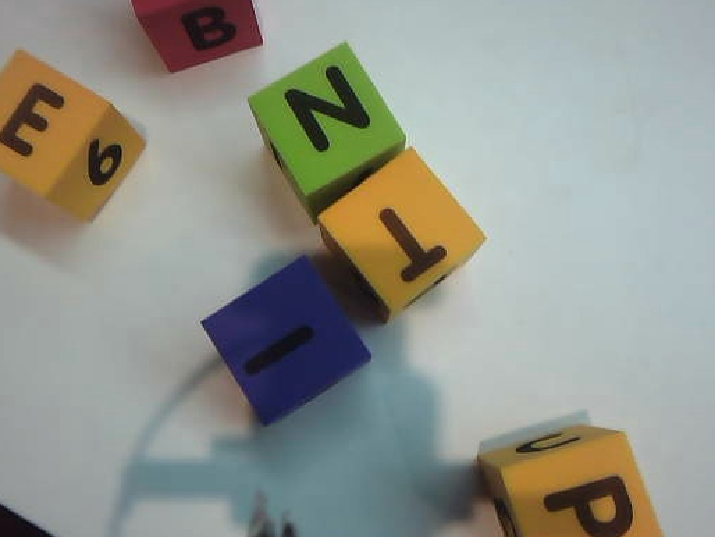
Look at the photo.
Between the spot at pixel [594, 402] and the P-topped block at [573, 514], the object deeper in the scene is the spot at pixel [594, 402].
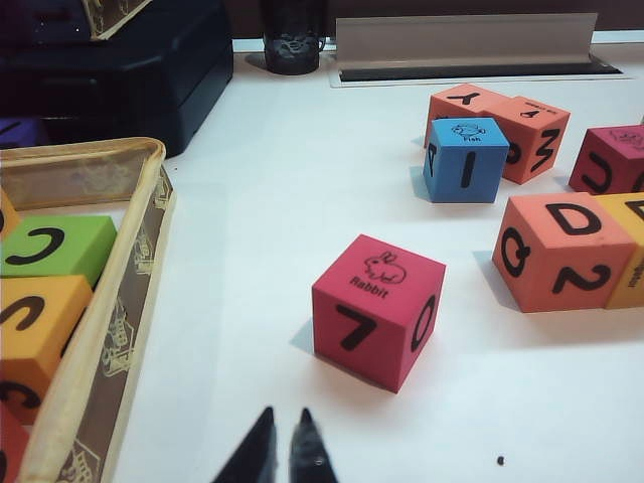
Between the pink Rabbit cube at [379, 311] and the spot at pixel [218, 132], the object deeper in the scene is the spot at pixel [218, 132].
